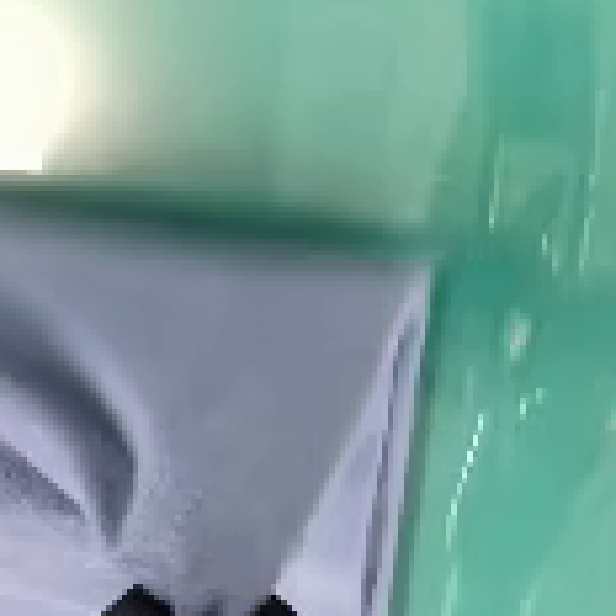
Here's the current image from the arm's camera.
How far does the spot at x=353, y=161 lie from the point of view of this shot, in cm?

approximately 24.9 centimetres

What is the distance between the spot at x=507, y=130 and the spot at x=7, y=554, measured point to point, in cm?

approximately 13.8 centimetres

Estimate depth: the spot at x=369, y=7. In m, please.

approximately 0.244 metres

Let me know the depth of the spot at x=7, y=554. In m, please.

approximately 0.263 metres

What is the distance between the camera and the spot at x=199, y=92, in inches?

approximately 9.8 inches

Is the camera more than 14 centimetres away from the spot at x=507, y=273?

yes

